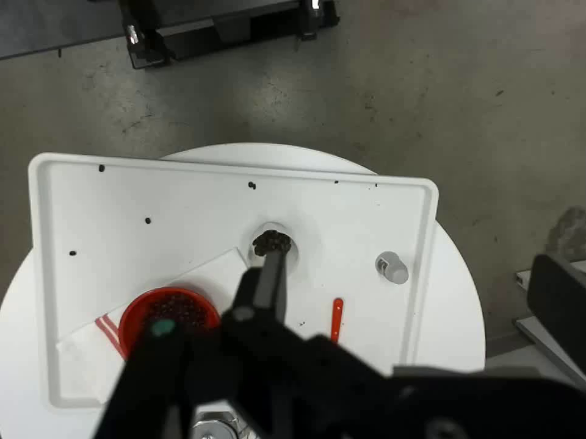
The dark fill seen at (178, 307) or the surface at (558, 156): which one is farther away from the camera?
The surface at (558, 156)
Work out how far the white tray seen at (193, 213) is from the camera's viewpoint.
74.7 centimetres
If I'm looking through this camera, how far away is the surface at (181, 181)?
73.2 centimetres
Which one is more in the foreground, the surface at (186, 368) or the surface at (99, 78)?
The surface at (186, 368)
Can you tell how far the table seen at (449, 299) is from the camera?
83.0 centimetres
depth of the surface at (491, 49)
144.1 centimetres
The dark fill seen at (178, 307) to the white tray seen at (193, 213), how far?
16.0 centimetres
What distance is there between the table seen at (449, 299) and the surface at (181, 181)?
52.9 centimetres
